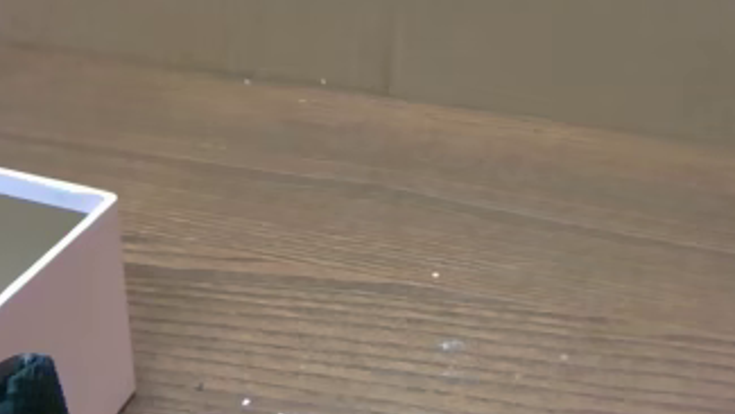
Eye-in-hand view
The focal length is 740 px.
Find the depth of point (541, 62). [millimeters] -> 587 millimeters.
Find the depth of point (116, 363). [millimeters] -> 317 millimeters.
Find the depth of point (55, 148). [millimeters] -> 523 millimeters.
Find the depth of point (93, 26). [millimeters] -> 655 millimeters.
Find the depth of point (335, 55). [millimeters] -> 623 millimeters.
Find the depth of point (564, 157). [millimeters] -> 558 millimeters.
